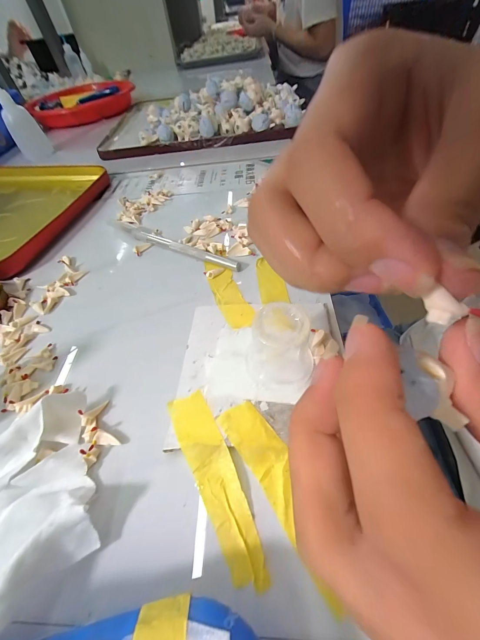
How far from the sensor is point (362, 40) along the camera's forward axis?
0.250 ft

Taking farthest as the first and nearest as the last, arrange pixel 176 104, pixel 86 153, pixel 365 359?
1. pixel 86 153
2. pixel 176 104
3. pixel 365 359

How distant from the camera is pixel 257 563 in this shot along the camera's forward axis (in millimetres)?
104

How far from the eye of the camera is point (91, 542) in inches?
4.27

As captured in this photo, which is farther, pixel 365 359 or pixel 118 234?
pixel 118 234

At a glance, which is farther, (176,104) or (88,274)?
(176,104)

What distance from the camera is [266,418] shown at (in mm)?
135

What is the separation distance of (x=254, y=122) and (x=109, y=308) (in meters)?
0.32

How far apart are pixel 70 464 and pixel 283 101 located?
0.47 meters

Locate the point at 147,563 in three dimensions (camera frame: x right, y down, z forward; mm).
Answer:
(-38, 100, 109)

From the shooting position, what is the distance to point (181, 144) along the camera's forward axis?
1.204 ft

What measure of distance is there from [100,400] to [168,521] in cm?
7.5

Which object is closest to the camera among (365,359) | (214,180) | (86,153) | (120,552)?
(365,359)

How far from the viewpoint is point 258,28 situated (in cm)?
96.6

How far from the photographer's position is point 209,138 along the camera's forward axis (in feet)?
1.19

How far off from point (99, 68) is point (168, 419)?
3.921ft

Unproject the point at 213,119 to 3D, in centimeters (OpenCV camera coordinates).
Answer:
(-3.6, -26.8, 35.5)

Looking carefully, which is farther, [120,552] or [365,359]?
[120,552]

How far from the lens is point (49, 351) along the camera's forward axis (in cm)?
17.9

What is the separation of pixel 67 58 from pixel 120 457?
111.9 cm

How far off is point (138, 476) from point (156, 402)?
3.6 cm

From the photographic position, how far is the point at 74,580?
0.11 m

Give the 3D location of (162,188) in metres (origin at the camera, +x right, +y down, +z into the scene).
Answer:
(-0.091, -0.155, 0.311)
